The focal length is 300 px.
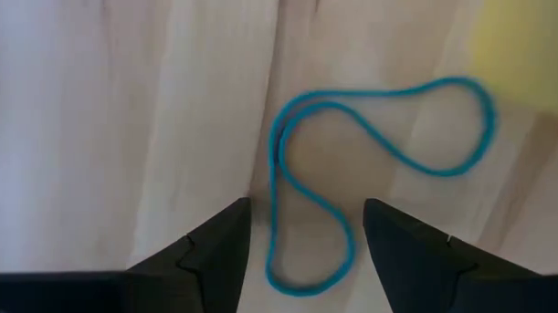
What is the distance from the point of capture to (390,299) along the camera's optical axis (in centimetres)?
8.6

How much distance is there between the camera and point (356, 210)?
0.11 metres

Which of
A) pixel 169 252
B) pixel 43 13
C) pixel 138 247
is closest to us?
pixel 169 252

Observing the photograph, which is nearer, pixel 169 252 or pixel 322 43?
pixel 169 252

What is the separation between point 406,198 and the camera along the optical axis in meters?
0.11

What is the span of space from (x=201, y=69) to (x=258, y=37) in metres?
0.02

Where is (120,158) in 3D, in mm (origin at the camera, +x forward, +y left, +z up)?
(101, 54, -1)

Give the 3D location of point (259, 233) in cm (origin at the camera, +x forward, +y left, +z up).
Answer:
(11.2, 0.7, -2.9)

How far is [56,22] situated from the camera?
0.295 feet

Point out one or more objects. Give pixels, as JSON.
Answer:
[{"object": "blue band", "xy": [277, 166]}]

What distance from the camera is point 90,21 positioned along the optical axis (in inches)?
3.55

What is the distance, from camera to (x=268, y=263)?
11.5cm

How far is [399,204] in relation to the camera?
0.11 metres

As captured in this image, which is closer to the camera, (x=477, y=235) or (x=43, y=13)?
(x=43, y=13)

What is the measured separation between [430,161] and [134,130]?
0.10 meters

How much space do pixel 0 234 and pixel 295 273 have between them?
0.11 m

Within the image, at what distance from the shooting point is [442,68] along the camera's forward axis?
0.327 feet

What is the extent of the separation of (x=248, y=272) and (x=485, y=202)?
9.7 centimetres
